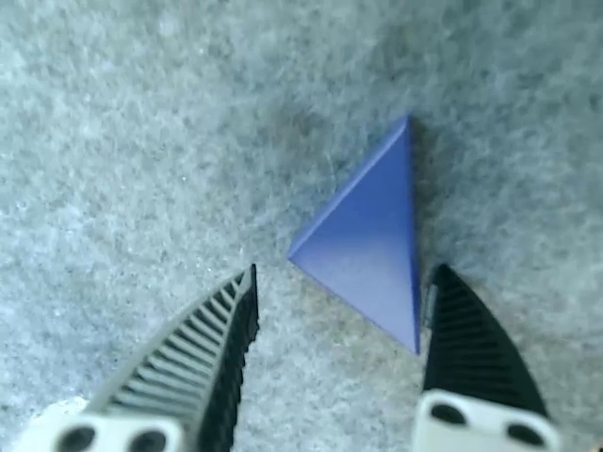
<question>Looking at this photo, what's the depth of point 511,192?
A) 19.1 centimeters
B) 9.8 centimeters</question>
<answer>B)</answer>
<question>Find the depth of point 478,300.
A) 18.0 centimeters
B) 10.1 centimeters
C) 5.6 centimeters
D) 32.1 centimeters</question>
<answer>B)</answer>
<question>How far does the camera sit from point 369,45?
A) 19.6 centimeters
B) 9.1 centimeters</question>
<answer>B)</answer>
<question>So how far away from us is point 318,122 in this picture?
A) 10.0 centimeters
B) 2.6 centimeters
C) 5.1 centimeters</question>
<answer>A)</answer>
<question>Can you tell me whether point 264,364 or point 563,56 is closer to the camera?
A) point 264,364
B) point 563,56</question>
<answer>B)</answer>
